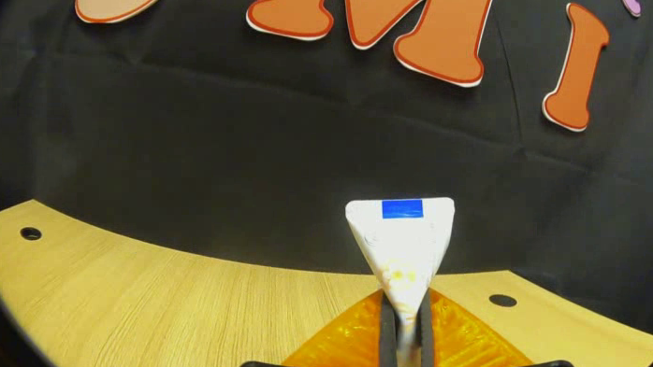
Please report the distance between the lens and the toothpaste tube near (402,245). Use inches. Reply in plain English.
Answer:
I'd say 4.8in.
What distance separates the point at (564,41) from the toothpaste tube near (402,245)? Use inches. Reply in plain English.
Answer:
Around 25.0in, point to point.
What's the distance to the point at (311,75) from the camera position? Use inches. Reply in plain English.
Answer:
Estimated at 15.9in.
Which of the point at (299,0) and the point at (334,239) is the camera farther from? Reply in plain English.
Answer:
That would be the point at (334,239).
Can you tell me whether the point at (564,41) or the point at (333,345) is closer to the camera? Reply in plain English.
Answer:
That's the point at (333,345).
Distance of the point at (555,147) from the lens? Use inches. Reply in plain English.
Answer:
19.3in, roughly.
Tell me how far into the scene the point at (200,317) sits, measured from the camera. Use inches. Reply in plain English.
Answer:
12.8in, roughly.
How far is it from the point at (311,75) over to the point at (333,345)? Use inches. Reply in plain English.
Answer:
Best guess: 15.5in.
